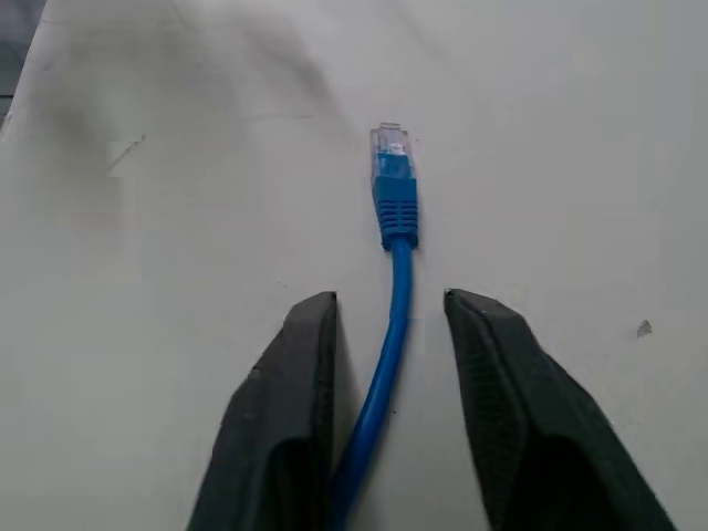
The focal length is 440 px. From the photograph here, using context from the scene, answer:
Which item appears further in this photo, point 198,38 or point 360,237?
point 198,38

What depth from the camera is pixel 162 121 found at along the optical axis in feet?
0.492

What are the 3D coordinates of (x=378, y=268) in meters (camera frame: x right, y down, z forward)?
(0.008, 0.000, 0.113)

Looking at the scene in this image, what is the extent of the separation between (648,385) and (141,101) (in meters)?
0.178

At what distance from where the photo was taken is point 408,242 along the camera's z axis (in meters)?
0.115

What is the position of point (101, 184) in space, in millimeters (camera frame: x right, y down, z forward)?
(-75, -25, 131)

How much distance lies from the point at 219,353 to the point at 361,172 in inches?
2.78

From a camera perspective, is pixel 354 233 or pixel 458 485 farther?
pixel 354 233

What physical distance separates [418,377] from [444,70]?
134mm

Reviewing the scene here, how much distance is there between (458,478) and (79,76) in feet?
0.609

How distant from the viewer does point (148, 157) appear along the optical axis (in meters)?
0.138

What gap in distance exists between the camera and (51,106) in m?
0.153

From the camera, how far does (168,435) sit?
8.7 centimetres

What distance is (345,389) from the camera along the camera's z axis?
0.092 meters

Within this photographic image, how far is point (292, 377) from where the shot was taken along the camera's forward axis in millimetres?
68

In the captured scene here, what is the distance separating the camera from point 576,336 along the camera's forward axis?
106mm

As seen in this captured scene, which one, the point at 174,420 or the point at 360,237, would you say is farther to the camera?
the point at 360,237
